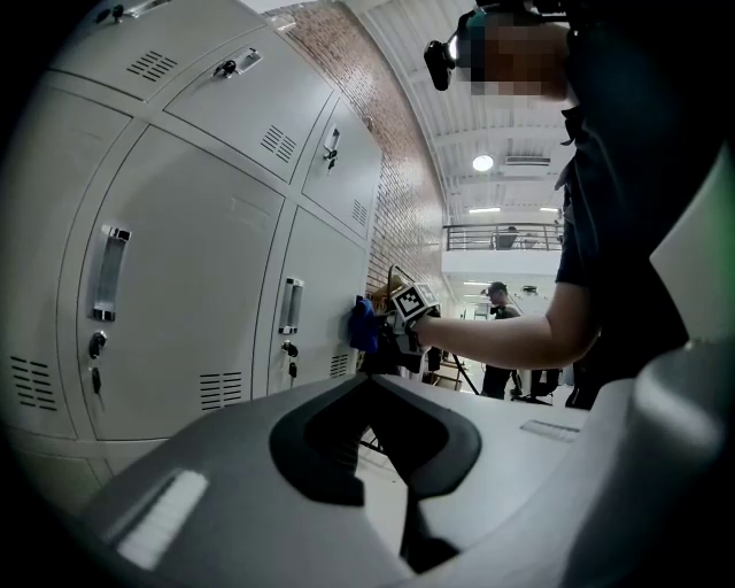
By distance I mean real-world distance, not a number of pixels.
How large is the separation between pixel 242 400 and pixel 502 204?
20.499 ft

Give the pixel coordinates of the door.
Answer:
(185, 300)

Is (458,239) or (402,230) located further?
(458,239)

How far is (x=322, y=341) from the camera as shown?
15.43 inches

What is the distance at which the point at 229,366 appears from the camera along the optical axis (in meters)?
0.215

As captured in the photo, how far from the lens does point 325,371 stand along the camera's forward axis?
1.321ft

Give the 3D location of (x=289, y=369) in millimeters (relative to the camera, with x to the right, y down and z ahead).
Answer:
(-146, 145, 294)

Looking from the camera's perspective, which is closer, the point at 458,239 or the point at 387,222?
the point at 387,222

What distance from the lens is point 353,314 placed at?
48.1 centimetres

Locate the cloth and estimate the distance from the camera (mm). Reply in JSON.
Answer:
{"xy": [364, 325], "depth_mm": 460}

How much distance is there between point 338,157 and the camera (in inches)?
15.79

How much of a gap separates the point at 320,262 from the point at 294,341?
0.591ft

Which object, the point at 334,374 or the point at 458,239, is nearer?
the point at 334,374

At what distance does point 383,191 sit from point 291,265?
168.4 cm

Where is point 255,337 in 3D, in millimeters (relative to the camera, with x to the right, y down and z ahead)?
(-188, 75, 256)

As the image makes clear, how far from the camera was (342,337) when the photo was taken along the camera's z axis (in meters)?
0.458

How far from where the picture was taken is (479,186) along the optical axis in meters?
3.860

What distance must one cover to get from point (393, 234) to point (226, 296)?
1851mm

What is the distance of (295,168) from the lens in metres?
0.297
